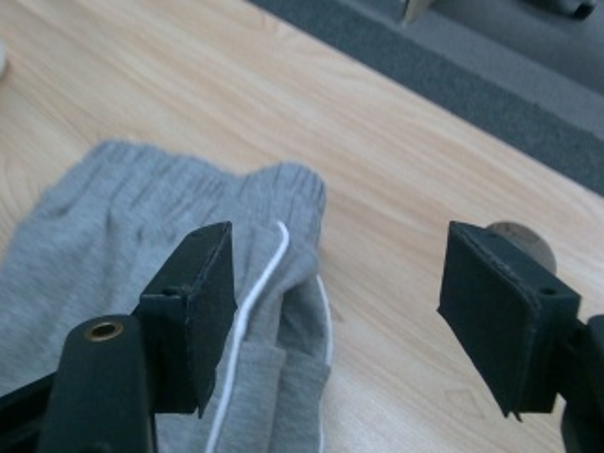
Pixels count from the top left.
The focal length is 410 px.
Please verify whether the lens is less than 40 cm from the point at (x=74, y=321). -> yes
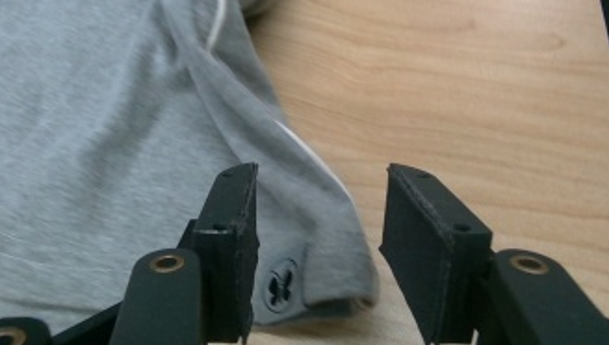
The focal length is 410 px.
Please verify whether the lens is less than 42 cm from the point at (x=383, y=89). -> yes
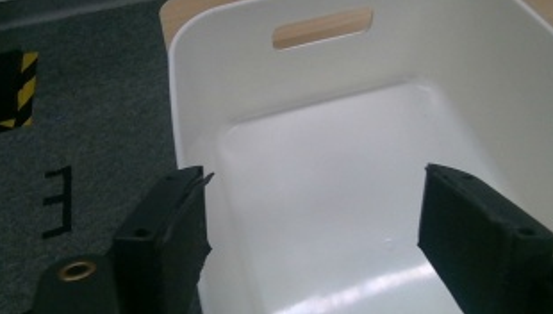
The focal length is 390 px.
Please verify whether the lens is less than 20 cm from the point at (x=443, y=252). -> yes
